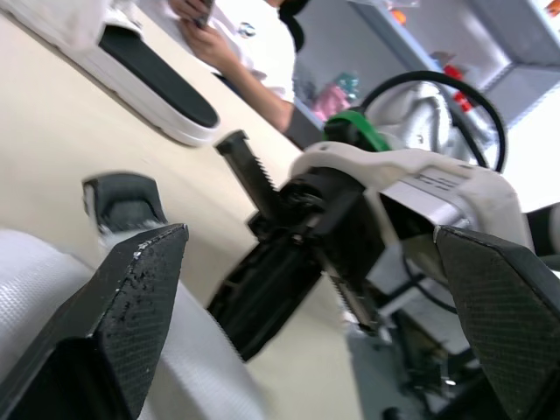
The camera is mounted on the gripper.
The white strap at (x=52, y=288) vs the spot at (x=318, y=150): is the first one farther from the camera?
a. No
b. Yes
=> a
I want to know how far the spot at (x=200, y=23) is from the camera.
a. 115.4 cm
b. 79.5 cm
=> b
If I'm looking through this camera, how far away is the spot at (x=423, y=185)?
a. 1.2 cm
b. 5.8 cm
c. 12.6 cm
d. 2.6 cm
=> c
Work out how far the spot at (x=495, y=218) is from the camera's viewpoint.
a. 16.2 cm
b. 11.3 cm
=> b
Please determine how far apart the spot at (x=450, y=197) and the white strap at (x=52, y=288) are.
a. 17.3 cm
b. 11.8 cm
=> b
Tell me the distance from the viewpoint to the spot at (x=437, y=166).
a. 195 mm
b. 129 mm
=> b
